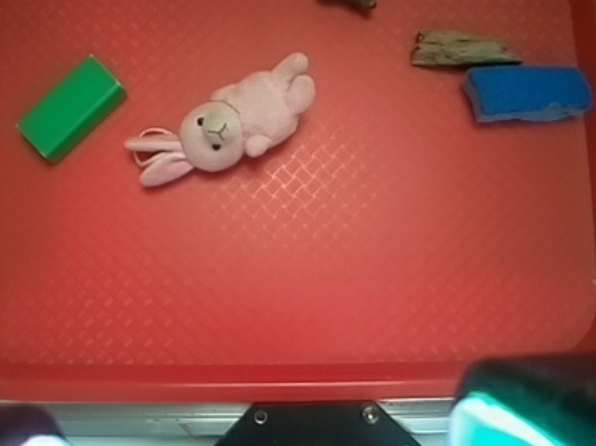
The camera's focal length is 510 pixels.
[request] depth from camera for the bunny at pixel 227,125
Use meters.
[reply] 0.260 meters
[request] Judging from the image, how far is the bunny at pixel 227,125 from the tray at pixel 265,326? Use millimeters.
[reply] 113 millimeters
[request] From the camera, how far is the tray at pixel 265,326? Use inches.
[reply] 11.2 inches
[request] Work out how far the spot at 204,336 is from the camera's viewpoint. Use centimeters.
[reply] 28.2 centimeters
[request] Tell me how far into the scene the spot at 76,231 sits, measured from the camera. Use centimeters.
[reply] 28.6 centimeters
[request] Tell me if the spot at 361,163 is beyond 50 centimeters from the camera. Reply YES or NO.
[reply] NO
